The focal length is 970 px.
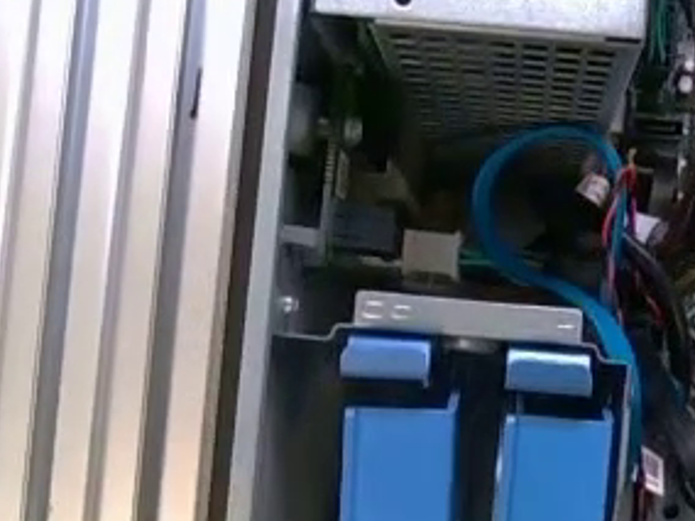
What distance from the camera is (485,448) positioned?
0.624 feet

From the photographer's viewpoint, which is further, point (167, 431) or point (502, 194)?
point (167, 431)

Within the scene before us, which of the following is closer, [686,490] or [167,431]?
[686,490]

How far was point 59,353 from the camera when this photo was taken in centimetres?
36.7

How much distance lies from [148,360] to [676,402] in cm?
20.7

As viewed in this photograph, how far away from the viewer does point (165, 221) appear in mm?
367

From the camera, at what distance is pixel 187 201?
1.202ft

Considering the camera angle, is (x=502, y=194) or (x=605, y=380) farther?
(x=502, y=194)

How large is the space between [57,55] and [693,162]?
0.241m

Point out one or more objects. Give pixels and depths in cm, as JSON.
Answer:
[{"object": "disk", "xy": [559, 485], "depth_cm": 17.9}]

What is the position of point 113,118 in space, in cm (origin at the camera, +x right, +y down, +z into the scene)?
(-8.2, -5.0, 37.4)

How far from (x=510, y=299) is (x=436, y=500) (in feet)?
0.262

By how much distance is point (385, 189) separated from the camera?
0.763 feet

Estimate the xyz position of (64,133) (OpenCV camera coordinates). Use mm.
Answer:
(-100, -45, 376)

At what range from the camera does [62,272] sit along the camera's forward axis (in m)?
0.370

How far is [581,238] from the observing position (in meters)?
0.250

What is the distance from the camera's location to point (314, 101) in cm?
20.6

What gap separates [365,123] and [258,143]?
0.042 metres
